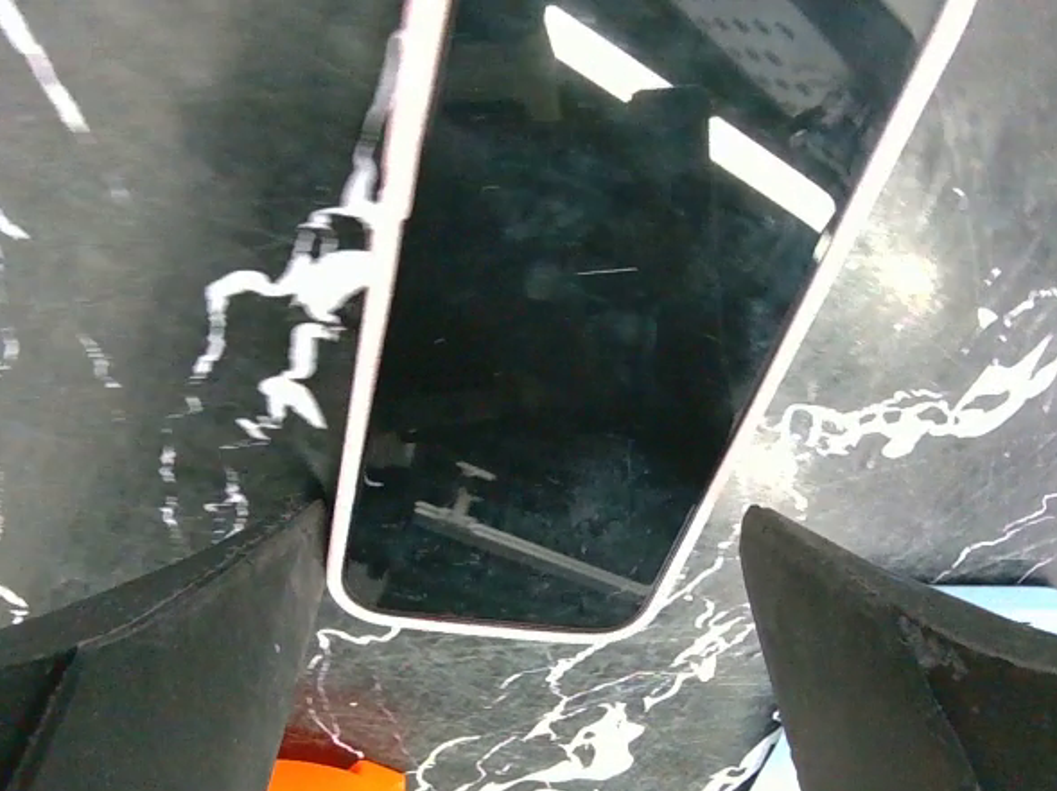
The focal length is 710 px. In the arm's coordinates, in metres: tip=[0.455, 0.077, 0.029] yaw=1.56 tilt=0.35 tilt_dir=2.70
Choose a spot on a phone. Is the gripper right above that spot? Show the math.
Phone: at (641, 169)
Spot straight below the gripper: (531, 510)
Offset right in the picture ~ 0.018 m
Offset up in the picture ~ 0.070 m
Picture right, in the arm's axes = (cos(yaw), sin(yaw)) = (cos(1.56), sin(1.56)) = (0.011, 1.000)
Picture up, in the arm's axes = (-sin(yaw), cos(yaw)) = (-1.000, 0.011)
Move = offset right * picture right + offset up * picture up = 0.018 * (0.011, 1.000) + 0.070 * (-1.000, 0.011) = (-0.070, 0.019) m
Target = tip + move = (0.455, 0.077) + (-0.070, 0.019) = (0.385, 0.096) m
Length of the move = sqrt((-0.070)**2 + 0.019**2) = 0.073 m
Lined up (within 0.02 m)? 0.073 >= 0.02, so no
